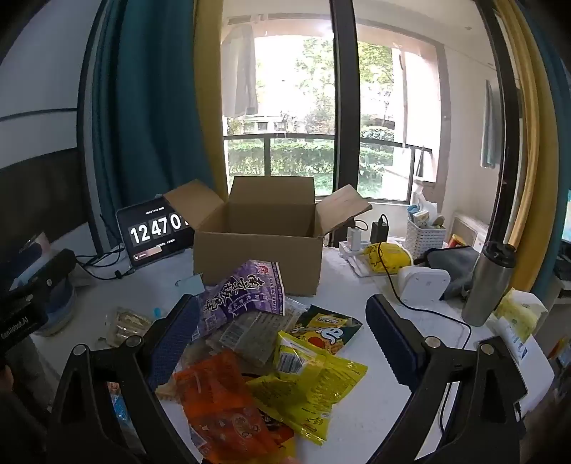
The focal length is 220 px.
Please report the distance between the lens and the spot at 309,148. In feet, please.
It's about 6.5 feet away.
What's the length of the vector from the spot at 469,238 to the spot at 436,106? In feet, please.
~4.5 feet
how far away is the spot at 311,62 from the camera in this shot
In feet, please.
Estimated at 5.4 feet.
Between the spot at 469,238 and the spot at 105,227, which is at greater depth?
The spot at 469,238 is farther.
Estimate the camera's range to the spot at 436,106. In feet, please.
It's about 5.0 feet away.
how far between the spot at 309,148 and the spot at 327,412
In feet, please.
Close to 6.8 feet.
